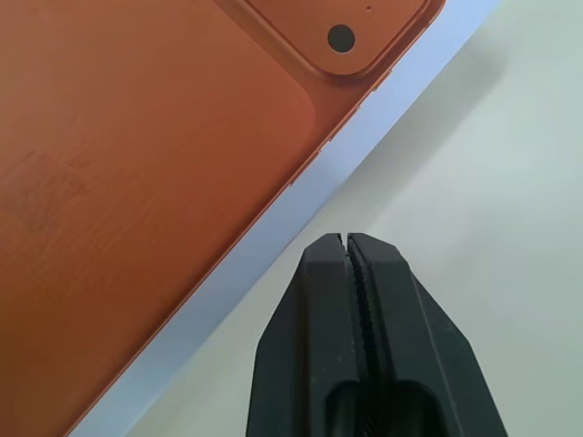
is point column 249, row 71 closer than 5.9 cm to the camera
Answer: No.
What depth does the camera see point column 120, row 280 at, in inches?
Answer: It's about 4.0 in away.
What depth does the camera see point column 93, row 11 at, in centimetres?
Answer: About 10.3 cm.
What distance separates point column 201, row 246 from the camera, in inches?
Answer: It's 4.1 in away.
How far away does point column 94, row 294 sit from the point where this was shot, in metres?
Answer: About 0.100 m from the camera.
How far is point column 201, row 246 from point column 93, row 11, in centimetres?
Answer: Approximately 6.1 cm.
